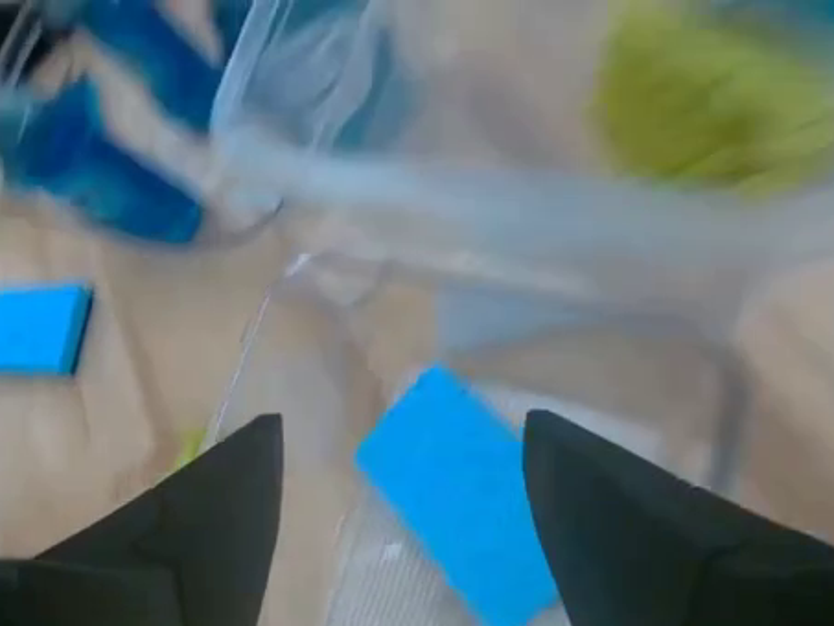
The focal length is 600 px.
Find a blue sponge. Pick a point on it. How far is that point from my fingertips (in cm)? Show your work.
Where the fingertips would meet: pixel (409, 437), depth ≈ 10.9 cm
Blue sponge: pixel (440, 450), depth ≈ 26.1 cm
Forward = object depth - fingertip depth = 26.1 - 10.9 = 15.2 cm
Right of the fingertips ≈ 2.9 cm
Down from the fingertips ≈ 3.1 cm
Total distance = √(forward² + right² + down²) = √(15.2² + 2.9² + 3.1²) = 15.8 cm
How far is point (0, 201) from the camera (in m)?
0.517
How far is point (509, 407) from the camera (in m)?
0.274
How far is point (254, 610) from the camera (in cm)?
8.5
